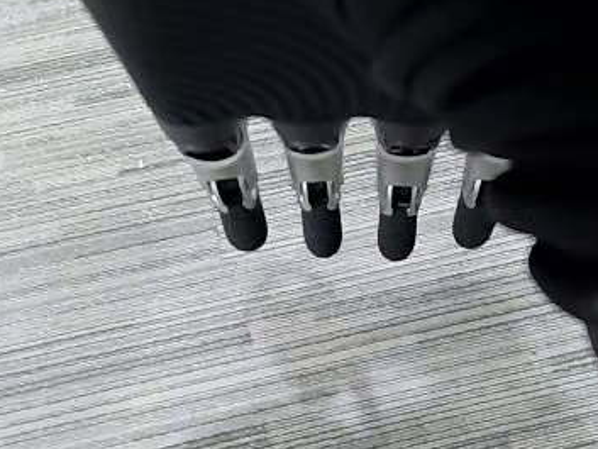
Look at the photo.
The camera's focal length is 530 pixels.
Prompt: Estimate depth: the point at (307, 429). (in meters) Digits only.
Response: 0.533

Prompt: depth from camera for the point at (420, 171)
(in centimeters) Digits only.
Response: 13.4

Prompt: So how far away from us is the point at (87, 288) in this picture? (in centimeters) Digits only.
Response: 65.8

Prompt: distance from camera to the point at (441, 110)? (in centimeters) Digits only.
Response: 6.5

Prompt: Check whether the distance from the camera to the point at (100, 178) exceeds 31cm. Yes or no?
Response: yes

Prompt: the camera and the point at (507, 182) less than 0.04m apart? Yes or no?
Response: no

